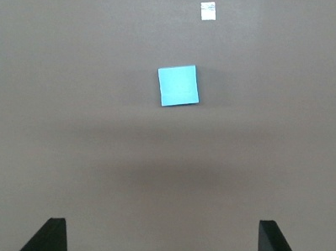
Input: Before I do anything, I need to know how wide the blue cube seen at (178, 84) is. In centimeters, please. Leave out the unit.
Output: 6.5
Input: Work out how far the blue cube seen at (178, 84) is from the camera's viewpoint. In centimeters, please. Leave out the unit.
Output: 55.1
